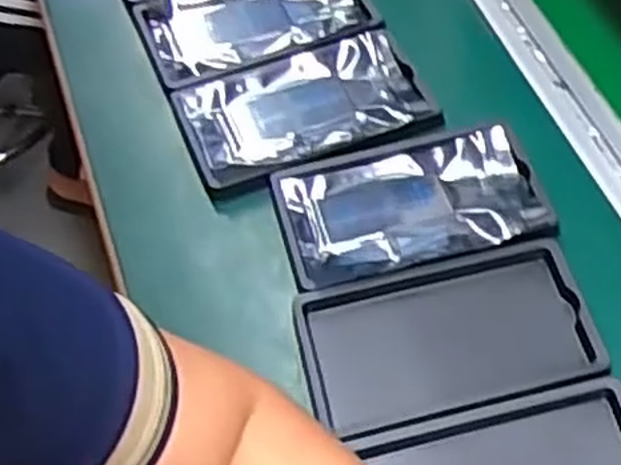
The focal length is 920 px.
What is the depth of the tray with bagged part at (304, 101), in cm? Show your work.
Opposite edges: (188, 145), (413, 71)
Actual span ≈ 15.7 cm
Span in the image = √((413 - 188)² + (145 - 71)²) = 237 px
Depth = focal length · actual span / span in the image = 920 · 15.7 / 237 = 60.9 cm
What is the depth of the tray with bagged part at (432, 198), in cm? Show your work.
Opposite edges: (283, 236), (533, 174)
Actual span ≈ 15.9 cm
Span in the image = √((533 - 283)² + (236 - 174)²) = 258 px
Depth = focal length · actual span / span in the image = 920 · 15.9 / 258 = 56.7 cm
